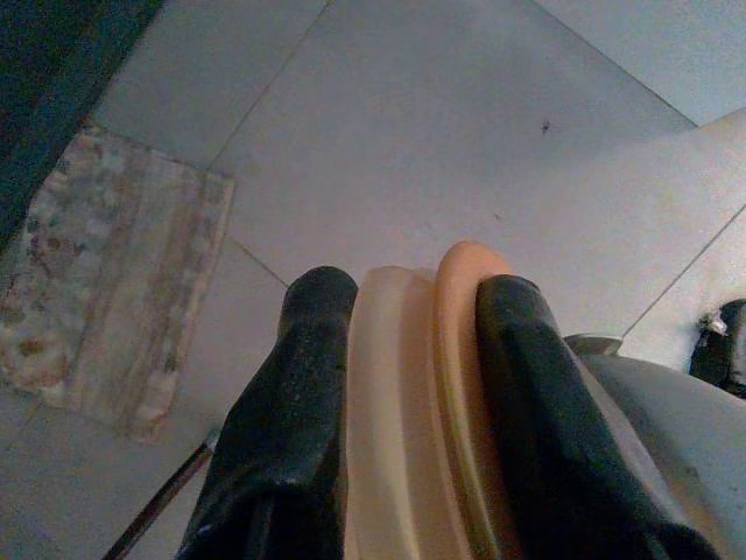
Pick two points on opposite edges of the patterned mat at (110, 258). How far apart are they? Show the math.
Physical size: about 42.8 cm
Endpoints: (58, 407), (150, 148)
Size in the image = sqrt((150 - 58)^2 + (407 - 148)^2) = 275 px
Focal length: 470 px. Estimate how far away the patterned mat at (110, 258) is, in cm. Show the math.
Depth = focal length * physical size / size in the image = 470 * 42.8 / 275 = 73.1 cm
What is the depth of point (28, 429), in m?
0.74
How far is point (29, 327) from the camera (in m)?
0.72
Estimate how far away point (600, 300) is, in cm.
61.4
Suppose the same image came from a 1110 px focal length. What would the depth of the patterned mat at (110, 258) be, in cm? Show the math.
Depth = focal length * physical size / size in the image = 1110 * 42.8 / 275 = 172.8 cm
